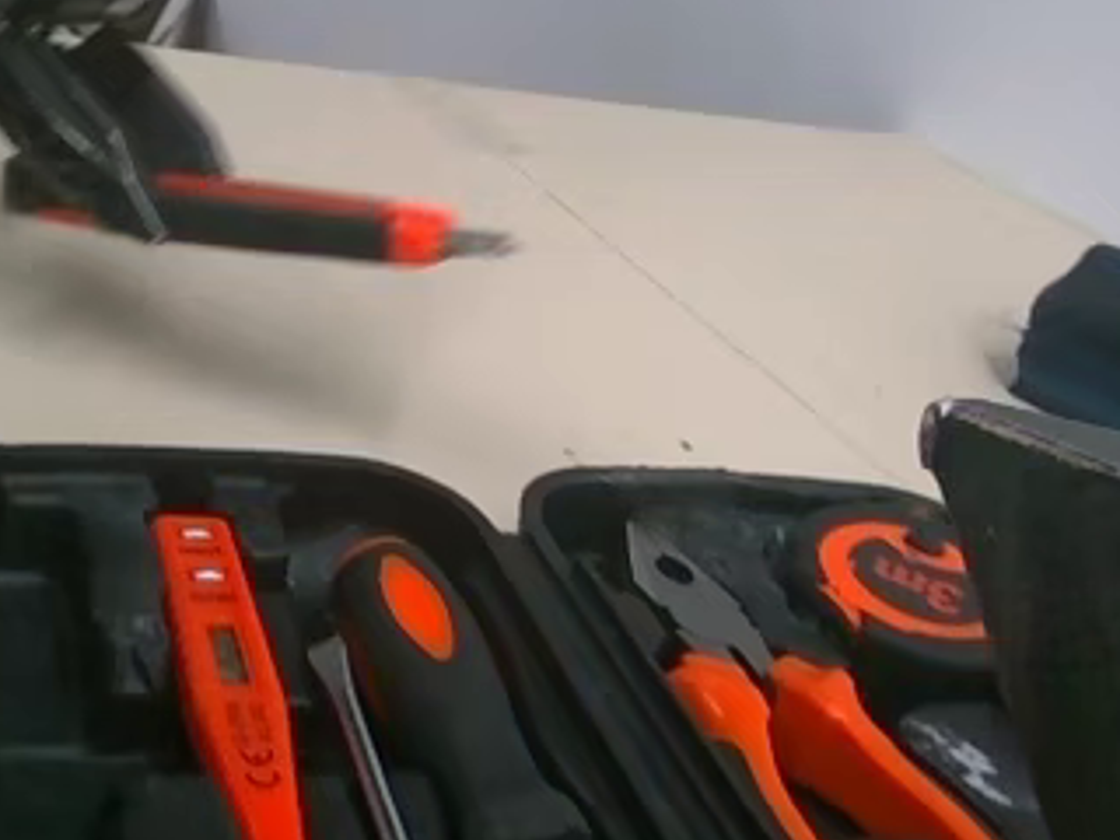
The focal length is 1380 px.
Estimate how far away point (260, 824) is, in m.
0.223
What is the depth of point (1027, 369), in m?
0.556
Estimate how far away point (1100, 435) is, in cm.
8.6
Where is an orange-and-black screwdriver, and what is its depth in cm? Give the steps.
Position in the image: (232, 684)
Opposite edges: (197, 742), (289, 719)
Span in pixels = sqrt((289 - 197)^2 + (742 - 719)^2) = 95 px
True span ≈ 1.7 cm
Depth = focal length * true span / span in pixels = 1380 * 1.7 / 95 = 24.7 cm
